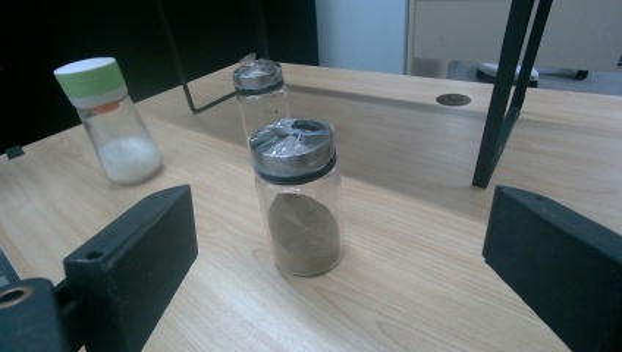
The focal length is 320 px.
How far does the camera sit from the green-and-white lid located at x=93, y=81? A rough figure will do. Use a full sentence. The camera is separated from the green-and-white lid located at x=93, y=81 by 351 millimeters.
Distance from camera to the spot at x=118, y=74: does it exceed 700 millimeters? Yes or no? No.
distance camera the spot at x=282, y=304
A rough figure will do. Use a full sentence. From the look of it, the spot at x=282, y=304 is 243 millimeters from the camera.
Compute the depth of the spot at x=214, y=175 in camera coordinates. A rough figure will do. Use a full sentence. Looking through the camera, the spot at x=214, y=175 is about 420 millimeters away.
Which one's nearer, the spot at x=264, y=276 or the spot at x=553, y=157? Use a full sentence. Between the spot at x=264, y=276 and the spot at x=553, y=157, the one more in the foreground is the spot at x=264, y=276.
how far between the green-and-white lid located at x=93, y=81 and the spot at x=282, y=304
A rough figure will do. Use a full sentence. As the crow flies, the green-and-white lid located at x=93, y=81 to the spot at x=282, y=304 is 317 millimeters.
